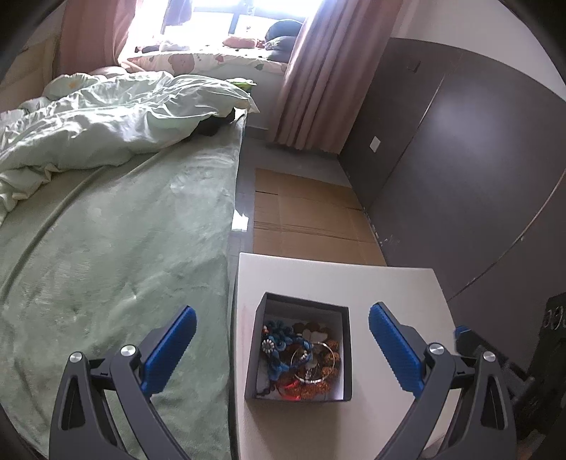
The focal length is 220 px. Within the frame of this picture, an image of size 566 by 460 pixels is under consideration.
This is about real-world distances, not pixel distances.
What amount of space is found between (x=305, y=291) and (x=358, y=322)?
98 mm

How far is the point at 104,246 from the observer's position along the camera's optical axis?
0.257 metres

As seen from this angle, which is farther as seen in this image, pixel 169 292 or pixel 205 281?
pixel 205 281

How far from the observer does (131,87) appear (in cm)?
59.3

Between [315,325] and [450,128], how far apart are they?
1.005m

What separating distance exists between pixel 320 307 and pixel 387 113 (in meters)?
1.345

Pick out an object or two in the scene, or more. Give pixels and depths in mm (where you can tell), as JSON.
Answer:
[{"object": "blue beaded bracelet", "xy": [279, 345]}, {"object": "white table", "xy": [336, 280], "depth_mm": 348}, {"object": "open black box", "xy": [345, 354], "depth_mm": 214}, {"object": "green-covered bed", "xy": [117, 248], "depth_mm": 265}]

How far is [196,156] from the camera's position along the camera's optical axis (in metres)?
0.479

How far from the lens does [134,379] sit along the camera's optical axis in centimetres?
4.7

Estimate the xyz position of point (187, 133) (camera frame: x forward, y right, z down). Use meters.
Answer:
(0.487, -0.254, -0.289)

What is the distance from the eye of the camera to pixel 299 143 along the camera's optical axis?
150.7 cm

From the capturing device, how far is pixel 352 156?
4.877ft

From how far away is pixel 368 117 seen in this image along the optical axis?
127.0 centimetres

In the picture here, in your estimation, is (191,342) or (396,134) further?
(396,134)

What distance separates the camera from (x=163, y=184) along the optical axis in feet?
1.258

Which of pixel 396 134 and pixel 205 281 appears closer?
pixel 205 281

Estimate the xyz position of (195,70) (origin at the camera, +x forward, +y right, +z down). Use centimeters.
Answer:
(107.4, -61.2, -120.0)

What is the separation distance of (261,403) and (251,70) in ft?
5.527
